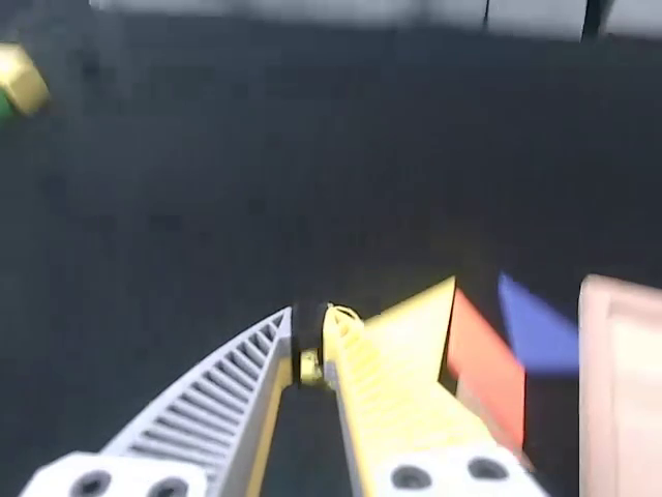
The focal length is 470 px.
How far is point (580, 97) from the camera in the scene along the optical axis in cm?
34.1

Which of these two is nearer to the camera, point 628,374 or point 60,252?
point 628,374

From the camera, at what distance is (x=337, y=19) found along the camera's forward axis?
43.0 centimetres

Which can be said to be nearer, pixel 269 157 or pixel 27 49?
pixel 269 157

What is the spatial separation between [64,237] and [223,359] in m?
0.245

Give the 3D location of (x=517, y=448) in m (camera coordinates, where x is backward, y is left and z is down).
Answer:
(-0.206, -0.086, 0.090)

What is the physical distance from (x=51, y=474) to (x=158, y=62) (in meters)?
0.403

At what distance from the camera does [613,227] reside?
27.3 centimetres

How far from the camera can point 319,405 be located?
8.84 inches

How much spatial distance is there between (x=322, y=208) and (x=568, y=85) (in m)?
0.212

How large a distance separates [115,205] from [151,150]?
0.174 feet

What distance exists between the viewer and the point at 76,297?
0.272 meters

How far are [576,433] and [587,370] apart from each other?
0.028 meters

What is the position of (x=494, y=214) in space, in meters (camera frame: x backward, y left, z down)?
(-0.285, -0.106, -0.017)

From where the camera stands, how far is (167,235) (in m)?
0.294

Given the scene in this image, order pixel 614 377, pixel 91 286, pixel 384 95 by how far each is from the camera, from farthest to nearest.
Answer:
1. pixel 384 95
2. pixel 91 286
3. pixel 614 377

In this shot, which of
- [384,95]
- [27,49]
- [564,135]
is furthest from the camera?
[27,49]

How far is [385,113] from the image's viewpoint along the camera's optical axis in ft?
1.140

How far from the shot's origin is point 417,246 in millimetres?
275

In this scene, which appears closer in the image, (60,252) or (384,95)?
(60,252)

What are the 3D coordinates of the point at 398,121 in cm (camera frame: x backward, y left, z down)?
(-34.1, -5.7, -8.7)

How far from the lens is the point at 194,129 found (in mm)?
353

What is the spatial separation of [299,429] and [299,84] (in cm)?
26.5
